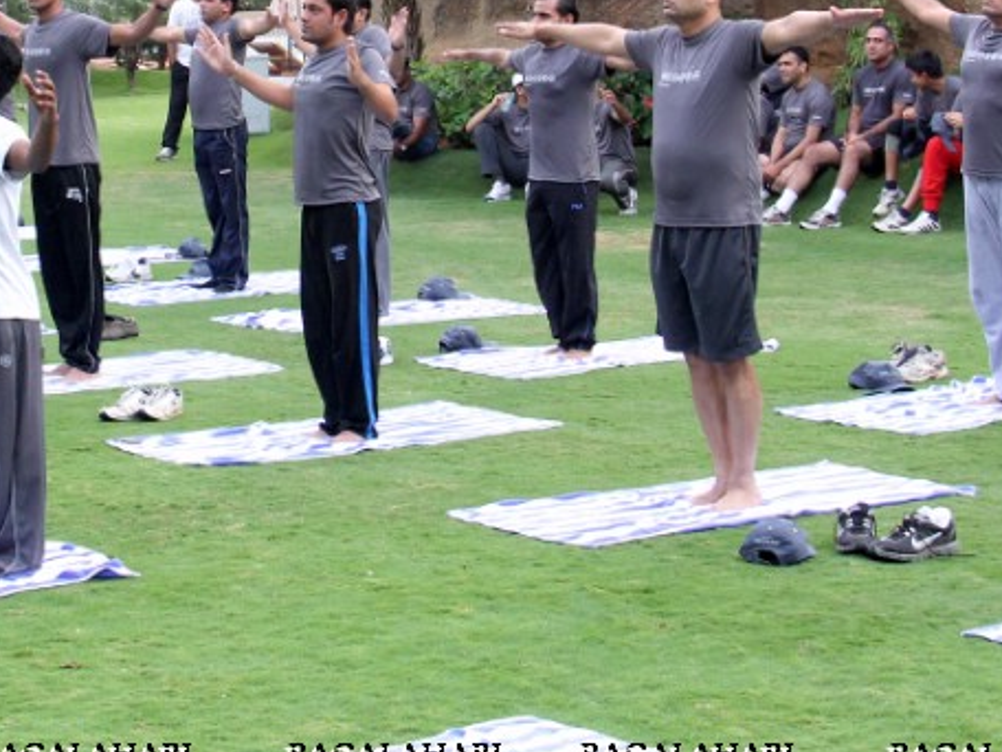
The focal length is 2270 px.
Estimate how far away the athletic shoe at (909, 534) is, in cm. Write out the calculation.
Edges: (869, 548), (956, 529)
Real size parallel to the image plane ≈ 30.4 cm
Size in pixels = sqrt((956 - 869)^2 + (548 - 529)^2) = 89 px
Distance from the camera = focal length * real size / size in pixels = 2270 * 30.4 / 89 = 775.4 cm
